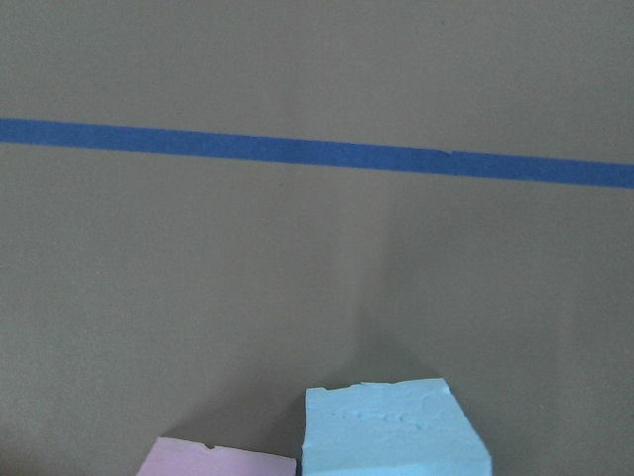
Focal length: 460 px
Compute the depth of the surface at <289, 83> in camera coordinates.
It's roughly 7.4 inches from the lens.

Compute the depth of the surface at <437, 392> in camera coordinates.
It's roughly 7.5 inches from the lens.

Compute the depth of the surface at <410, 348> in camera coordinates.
It's roughly 8.0 inches from the lens.

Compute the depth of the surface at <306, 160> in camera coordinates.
It's roughly 7.6 inches from the lens.

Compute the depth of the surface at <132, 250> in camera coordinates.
It's roughly 7.8 inches from the lens.

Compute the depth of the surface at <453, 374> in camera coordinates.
It's roughly 8.0 inches from the lens.

